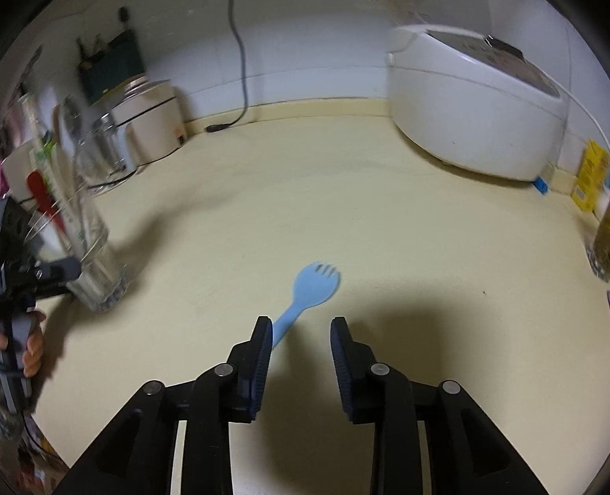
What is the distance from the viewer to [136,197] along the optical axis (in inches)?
14.02

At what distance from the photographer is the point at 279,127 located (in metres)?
0.483

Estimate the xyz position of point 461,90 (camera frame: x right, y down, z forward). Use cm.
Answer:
(16.6, -17.0, 17.5)

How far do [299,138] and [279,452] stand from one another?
44.2cm

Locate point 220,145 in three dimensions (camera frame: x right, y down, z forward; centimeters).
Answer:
(-17.7, -21.9, 45.9)

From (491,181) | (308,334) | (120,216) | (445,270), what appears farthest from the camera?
(120,216)

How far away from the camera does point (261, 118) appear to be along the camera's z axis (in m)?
0.543

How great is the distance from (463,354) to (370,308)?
72 millimetres

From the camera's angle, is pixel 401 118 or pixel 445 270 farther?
pixel 401 118

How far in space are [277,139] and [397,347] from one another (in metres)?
0.407

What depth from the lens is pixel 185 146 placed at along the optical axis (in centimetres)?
51.5

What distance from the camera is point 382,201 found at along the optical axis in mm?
239

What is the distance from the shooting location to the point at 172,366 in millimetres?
135

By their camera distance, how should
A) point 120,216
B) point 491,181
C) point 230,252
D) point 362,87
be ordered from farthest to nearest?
point 362,87, point 120,216, point 491,181, point 230,252

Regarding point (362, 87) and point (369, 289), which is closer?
point (369, 289)

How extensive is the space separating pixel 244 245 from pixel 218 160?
0.824ft

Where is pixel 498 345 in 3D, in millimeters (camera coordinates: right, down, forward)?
(132, 63, 115)

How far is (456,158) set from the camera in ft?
0.800

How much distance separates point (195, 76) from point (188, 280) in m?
0.580

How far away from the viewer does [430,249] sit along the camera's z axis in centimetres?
18.5

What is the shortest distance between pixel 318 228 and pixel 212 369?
0.541ft

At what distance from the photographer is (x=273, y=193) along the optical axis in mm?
277

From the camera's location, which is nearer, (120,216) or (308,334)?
(308,334)
